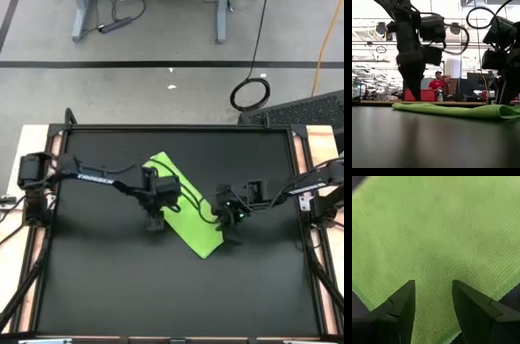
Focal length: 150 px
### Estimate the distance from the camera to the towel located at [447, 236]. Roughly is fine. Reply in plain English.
Relative to the camera, the towel located at [447, 236] sits at a depth of 0.14 m.

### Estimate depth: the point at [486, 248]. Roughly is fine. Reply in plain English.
The camera is separated from the point at [486, 248] by 0.13 m.

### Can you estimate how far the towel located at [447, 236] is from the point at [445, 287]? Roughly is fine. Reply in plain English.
In the real scene, the point at [445, 287] and the towel located at [447, 236] are separated by 0.05 m, point to point.

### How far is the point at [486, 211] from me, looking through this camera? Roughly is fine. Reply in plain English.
The point at [486, 211] lies at roughly 0.14 m from the camera.

